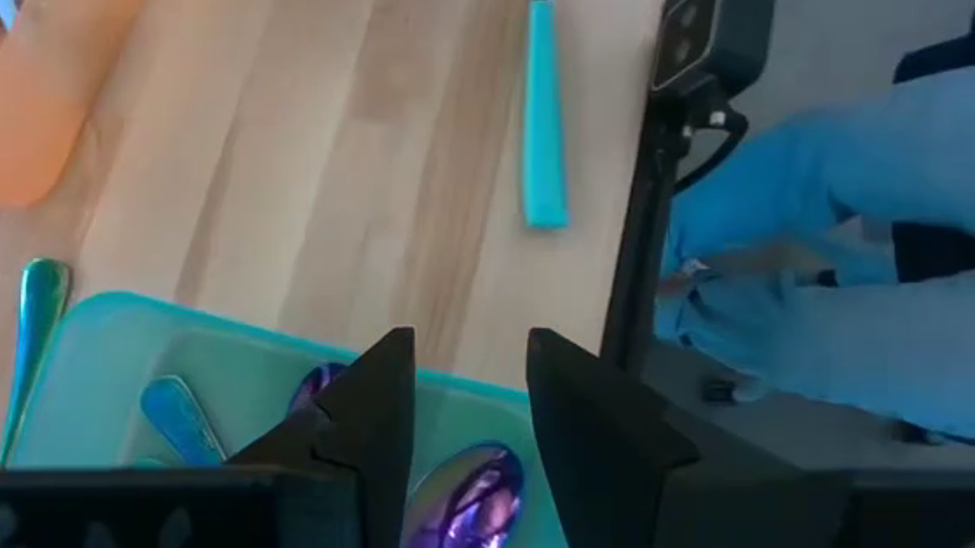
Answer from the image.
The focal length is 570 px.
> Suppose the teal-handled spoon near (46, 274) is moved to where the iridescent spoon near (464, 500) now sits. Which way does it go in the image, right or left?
right
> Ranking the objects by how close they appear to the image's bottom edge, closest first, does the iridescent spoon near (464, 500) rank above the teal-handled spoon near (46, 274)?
yes
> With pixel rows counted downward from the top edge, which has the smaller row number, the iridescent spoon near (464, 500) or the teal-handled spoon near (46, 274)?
the teal-handled spoon
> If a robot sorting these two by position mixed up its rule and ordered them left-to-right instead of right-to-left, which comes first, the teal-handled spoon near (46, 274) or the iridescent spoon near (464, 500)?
the teal-handled spoon
